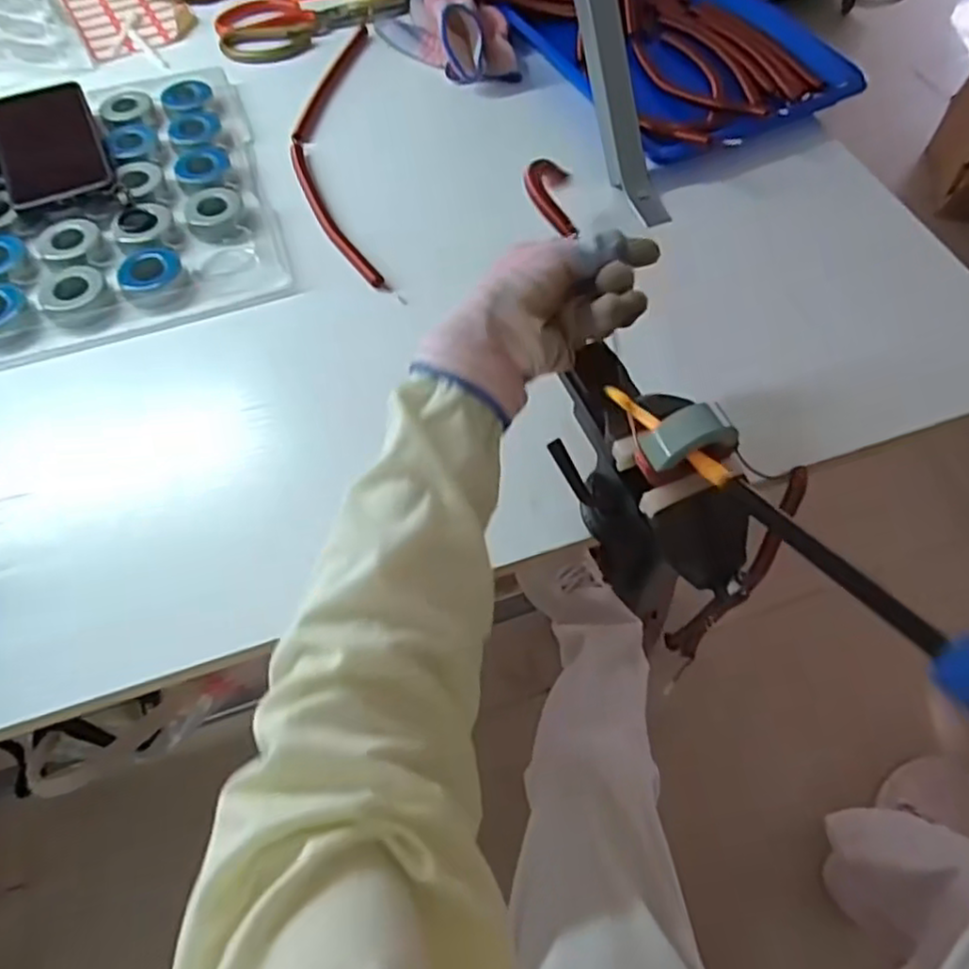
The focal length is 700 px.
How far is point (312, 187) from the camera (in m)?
0.62
